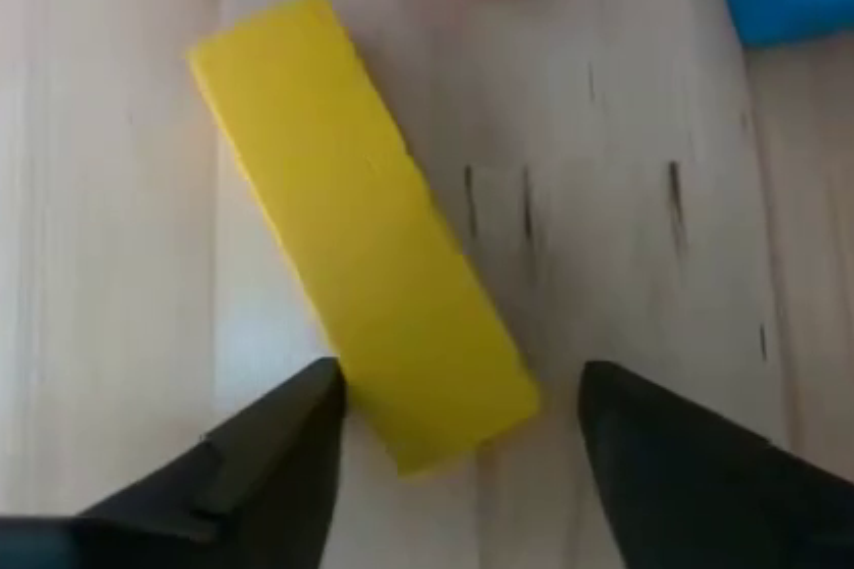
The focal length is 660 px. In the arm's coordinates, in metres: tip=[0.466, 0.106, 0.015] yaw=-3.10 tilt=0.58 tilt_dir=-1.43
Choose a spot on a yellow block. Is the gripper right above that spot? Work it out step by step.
Yellow block: pixel (441, 382)
Where the gripper would land: (464, 385)
Gap right in the image ≈ -0.004 m
Gap up in the image ≈ 0.000 m
Image right, in the arm's axes = (cos(yaw), sin(yaw)) = (cos(-3.10), sin(-3.10)) = (-0.999, -0.042)
Image up, in the arm's axes = (-sin(yaw), cos(yaw)) = (0.042, -0.999)
Move = gap right * image right + gap up * image up = -0.004 * (-0.999, -0.042) + 0.000 * (0.042, -0.999) = (0.004, 0.000) m
Target = tip + move = (0.466, 0.106) + (0.004, 0.000) = (0.470, 0.106) m
Length of the move = sqrt(0.004^2 + 0.000^2) = 0.004 m
Lined up (within 0.02 m)? 0.004 < 0.02, so yes
